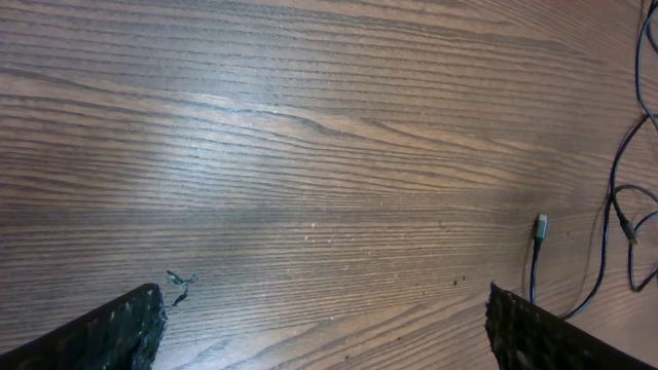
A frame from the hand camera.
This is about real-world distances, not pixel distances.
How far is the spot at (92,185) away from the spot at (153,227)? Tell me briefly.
About 4.1 centimeters.

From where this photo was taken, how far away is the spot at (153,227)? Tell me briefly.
Depth: 20.4 centimeters.

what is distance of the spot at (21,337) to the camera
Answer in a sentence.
I'd estimate 17.9 centimeters.

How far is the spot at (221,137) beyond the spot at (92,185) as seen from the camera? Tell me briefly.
3.0 centimeters farther.

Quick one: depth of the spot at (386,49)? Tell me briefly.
Roughly 27.2 centimeters.

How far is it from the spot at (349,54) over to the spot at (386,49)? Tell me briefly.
About 3.6 centimeters.

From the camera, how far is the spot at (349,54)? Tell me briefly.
25.6 centimeters from the camera.

